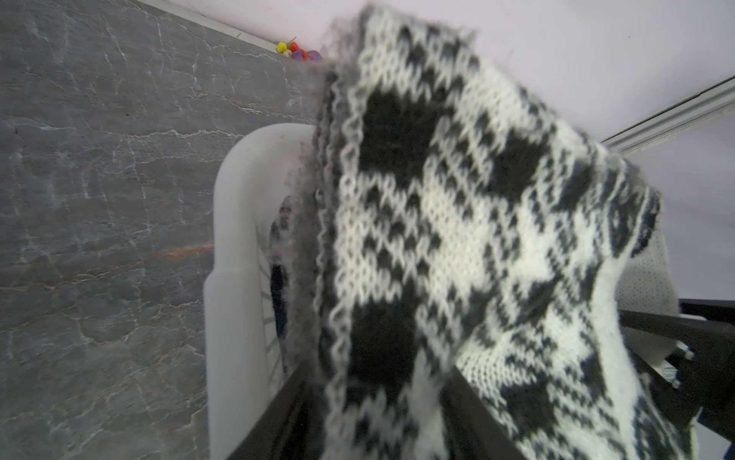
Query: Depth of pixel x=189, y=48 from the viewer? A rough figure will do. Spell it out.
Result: Twenty-two centimetres.
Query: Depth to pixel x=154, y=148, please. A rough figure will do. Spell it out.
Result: Eighteen centimetres.
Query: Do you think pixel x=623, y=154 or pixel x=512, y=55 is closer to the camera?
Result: Pixel x=512, y=55.
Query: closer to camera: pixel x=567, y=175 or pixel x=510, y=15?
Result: Pixel x=567, y=175.
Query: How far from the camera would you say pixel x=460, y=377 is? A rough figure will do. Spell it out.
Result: Eight centimetres.
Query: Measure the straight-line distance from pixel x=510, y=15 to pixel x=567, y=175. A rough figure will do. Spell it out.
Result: Thirty centimetres.
